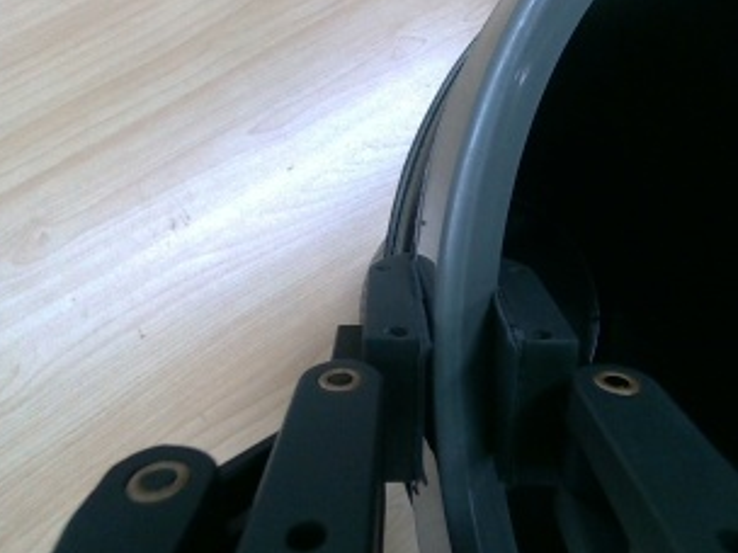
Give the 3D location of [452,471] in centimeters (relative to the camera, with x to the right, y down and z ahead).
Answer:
(1.4, 3.2, 8.6)

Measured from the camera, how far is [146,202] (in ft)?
1.232

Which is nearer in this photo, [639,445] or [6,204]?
[639,445]

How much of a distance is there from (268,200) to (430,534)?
323 mm

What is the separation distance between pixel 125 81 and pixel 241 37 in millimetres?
87

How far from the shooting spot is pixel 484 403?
8.9cm

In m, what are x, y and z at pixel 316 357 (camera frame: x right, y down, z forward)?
(-0.037, 0.059, 0.386)

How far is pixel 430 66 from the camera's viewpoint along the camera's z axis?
0.411m

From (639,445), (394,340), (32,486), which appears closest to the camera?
(639,445)

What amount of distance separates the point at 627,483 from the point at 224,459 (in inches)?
14.09

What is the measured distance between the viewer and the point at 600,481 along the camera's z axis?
0.206 feet

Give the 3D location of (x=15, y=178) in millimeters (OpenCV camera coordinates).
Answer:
(-235, -66, 365)

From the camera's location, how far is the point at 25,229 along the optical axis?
1.194ft

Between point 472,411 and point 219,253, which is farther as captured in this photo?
point 219,253

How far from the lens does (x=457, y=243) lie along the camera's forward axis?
88mm

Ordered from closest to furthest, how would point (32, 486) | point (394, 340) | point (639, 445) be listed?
point (639, 445) < point (394, 340) < point (32, 486)

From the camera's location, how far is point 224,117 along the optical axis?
1.268ft

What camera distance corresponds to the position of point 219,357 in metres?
0.376

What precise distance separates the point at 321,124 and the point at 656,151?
0.238 m

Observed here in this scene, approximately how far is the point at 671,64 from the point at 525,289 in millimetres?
171

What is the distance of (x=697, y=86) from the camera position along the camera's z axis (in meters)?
0.208

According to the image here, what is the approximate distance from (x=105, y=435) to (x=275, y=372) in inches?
4.67

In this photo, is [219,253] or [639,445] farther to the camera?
[219,253]
